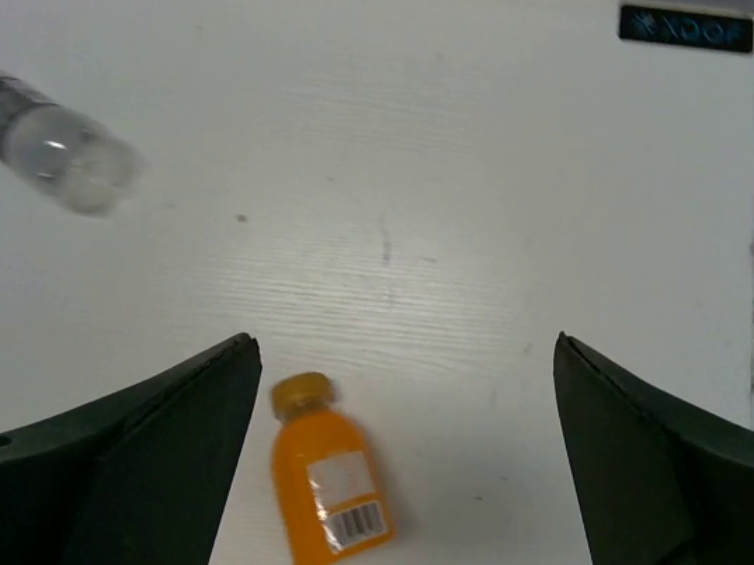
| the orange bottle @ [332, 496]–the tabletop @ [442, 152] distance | 25.6 cm |
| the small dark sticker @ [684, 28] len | 10.9 cm |
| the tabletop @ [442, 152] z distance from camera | 42.1 cm |
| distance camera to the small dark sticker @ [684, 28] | 43.8 cm |
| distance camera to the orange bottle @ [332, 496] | 33.1 cm |
